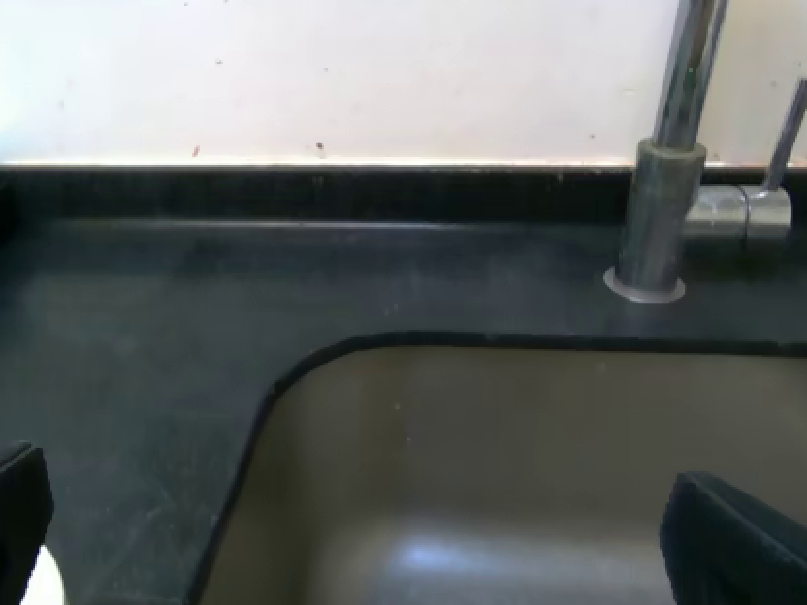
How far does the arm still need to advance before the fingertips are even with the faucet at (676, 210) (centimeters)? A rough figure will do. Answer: Estimated 27 cm.
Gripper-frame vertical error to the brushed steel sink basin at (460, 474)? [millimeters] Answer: For the arm to point straight at the brushed steel sink basin at (460, 474), its up/down shift in the tool frame is 230 mm down.
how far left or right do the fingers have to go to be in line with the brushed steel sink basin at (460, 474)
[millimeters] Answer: Roughly 62 mm to the right for the brushed steel sink basin at (460, 474).
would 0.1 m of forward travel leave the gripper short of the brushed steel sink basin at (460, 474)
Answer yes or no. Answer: yes
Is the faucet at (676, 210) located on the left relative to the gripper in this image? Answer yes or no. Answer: no
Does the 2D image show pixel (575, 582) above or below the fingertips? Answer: Pixel (575, 582) appears below the fingertips in the 2D image.
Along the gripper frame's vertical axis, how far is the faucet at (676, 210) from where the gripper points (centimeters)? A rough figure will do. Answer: For the arm to point straight at the faucet at (676, 210), its up/down shift in the tool frame is 7 cm down.
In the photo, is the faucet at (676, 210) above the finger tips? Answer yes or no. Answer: Yes.
